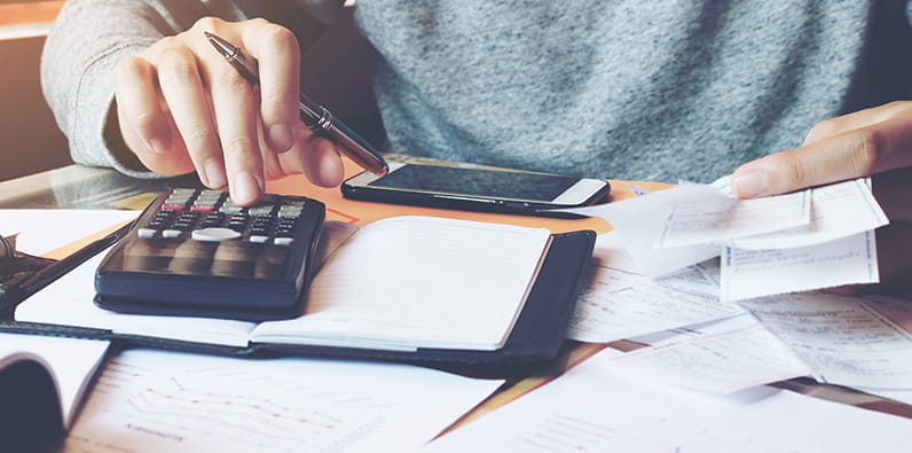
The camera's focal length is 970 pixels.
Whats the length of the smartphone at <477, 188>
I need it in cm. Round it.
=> I make the smartphone at <477, 188> about 15 cm.
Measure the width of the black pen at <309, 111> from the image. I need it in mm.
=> 11 mm or so.
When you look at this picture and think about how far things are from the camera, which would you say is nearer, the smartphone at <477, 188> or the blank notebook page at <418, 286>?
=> Should be the blank notebook page.
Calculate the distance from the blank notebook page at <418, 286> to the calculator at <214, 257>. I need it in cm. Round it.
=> I'd say 8 cm.
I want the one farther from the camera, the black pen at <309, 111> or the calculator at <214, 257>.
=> The black pen sits farther back.
